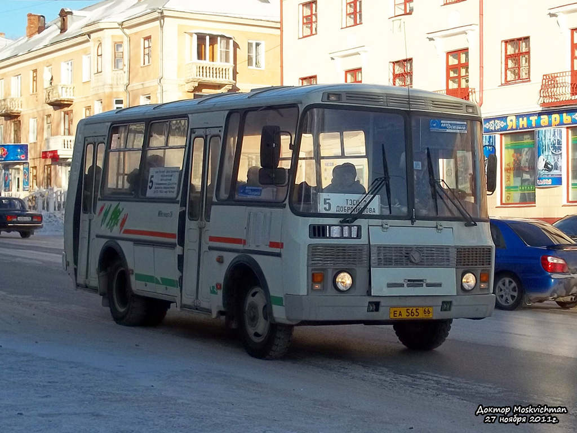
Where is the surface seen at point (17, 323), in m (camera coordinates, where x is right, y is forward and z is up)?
(-3.45, 12.33, -1.37)

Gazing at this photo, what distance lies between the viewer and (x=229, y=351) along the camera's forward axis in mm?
10359

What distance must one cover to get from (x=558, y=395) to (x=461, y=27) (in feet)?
92.7

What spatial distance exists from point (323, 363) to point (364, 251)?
1277 millimetres

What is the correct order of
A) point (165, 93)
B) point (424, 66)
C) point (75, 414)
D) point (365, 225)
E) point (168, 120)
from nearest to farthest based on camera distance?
point (75, 414), point (365, 225), point (168, 120), point (424, 66), point (165, 93)

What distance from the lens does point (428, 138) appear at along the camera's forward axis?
9.73 m

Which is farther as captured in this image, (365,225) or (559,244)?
(559,244)

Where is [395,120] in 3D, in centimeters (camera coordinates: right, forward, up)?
(107, 959, 95)

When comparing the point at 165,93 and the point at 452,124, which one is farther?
the point at 165,93

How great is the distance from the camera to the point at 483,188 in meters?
10.1

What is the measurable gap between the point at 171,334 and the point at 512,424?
572 cm

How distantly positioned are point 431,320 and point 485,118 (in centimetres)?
2541

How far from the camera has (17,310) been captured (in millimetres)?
13719

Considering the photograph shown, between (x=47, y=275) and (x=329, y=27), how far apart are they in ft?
78.9

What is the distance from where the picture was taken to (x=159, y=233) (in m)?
11.5

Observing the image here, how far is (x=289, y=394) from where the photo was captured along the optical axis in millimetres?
7875

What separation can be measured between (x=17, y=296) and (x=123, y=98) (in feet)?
139

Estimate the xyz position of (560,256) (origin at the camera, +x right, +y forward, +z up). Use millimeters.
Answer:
(4104, 14555, -598)

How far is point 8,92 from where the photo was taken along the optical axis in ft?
231

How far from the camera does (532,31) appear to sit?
106ft

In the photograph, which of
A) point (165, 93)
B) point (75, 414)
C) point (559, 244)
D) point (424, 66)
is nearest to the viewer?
point (75, 414)

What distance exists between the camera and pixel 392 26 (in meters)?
37.8
